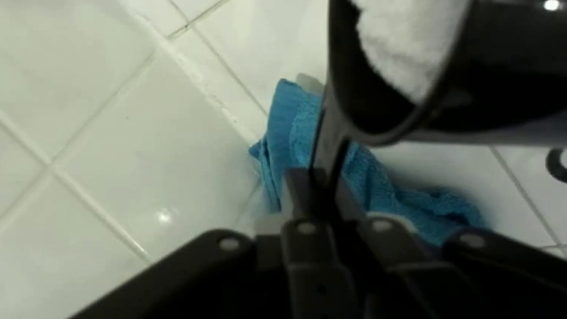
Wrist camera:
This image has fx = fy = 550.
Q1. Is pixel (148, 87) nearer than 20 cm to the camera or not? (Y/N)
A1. N

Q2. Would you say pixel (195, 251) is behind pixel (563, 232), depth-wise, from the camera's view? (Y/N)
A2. N

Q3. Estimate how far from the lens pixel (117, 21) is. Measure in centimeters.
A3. 33.3 cm

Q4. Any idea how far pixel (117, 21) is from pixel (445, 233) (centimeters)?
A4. 23.5 cm

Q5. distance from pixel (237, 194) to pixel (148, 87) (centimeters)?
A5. 9.6 cm

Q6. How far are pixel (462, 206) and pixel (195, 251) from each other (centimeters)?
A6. 25.5 cm

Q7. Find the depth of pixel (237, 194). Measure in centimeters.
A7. 38.1 cm

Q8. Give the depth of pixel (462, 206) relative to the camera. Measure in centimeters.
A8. 34.0 cm

